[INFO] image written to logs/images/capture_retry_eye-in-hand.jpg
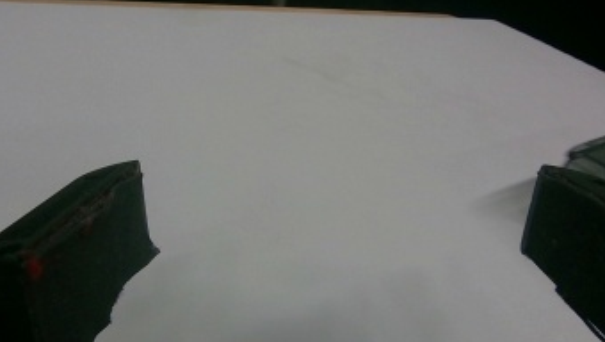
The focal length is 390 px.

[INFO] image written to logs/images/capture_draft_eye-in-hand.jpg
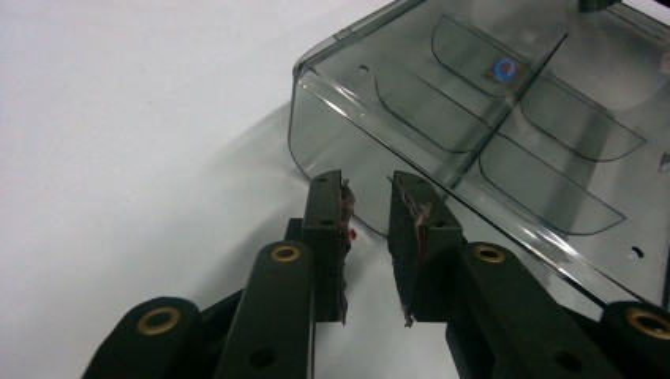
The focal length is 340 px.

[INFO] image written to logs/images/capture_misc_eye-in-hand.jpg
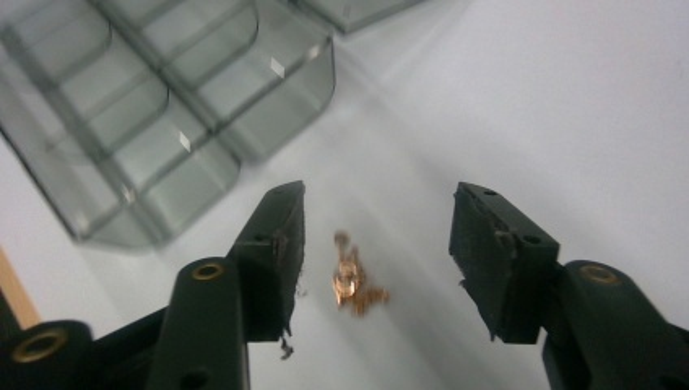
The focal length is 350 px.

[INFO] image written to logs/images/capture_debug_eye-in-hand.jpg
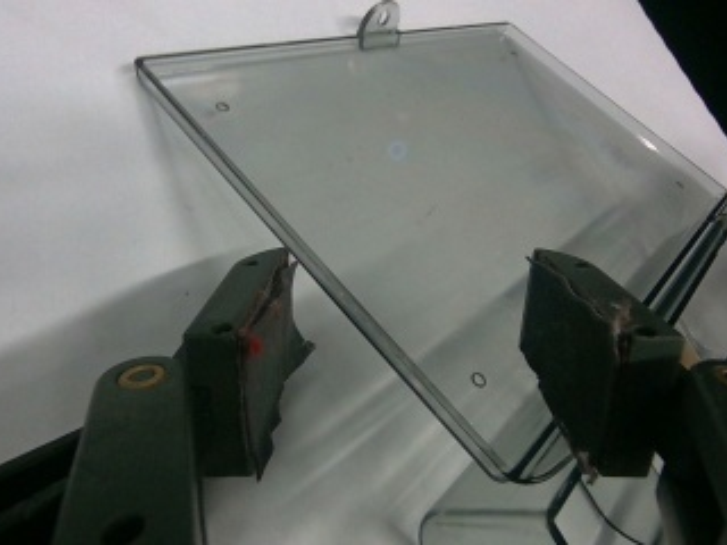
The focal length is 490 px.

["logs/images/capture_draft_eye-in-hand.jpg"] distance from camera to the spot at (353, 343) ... 0.112 m
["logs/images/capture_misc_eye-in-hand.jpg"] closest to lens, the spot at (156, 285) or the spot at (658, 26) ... the spot at (156, 285)
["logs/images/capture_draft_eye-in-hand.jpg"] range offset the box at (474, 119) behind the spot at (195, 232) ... 0.061 m
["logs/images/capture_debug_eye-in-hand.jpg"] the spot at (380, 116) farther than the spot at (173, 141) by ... 0.043 m
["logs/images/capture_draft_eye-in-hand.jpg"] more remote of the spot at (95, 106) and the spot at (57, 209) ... the spot at (95, 106)
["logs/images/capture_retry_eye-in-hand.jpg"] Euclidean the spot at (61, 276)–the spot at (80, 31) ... 0.307 m
